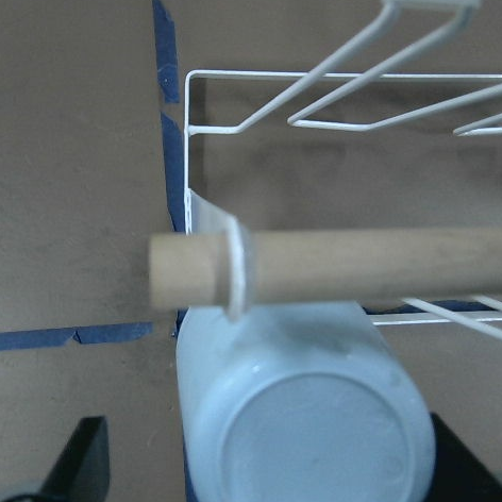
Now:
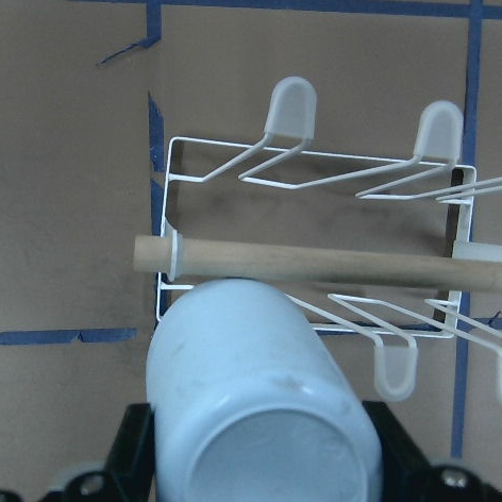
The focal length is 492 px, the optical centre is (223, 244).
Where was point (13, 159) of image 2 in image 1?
out of view
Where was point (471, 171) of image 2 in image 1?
out of view
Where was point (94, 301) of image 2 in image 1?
[92, 288]
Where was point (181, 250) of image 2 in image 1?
moved
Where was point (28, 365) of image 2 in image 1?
[9, 377]
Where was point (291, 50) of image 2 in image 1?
out of view
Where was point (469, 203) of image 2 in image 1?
out of view
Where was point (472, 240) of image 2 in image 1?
out of view
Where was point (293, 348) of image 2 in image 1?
moved
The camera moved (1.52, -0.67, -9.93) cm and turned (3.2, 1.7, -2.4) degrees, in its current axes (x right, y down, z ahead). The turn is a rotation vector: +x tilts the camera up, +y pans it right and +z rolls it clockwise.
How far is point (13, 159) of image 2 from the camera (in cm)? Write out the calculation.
Same point in image 1: out of view, so can't triangulate
Depth by eye ≈ 33.8 cm
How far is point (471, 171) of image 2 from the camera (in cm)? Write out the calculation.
Same point in image 1: out of view, so can't triangulate
Depth by eye ≈ 37.3 cm
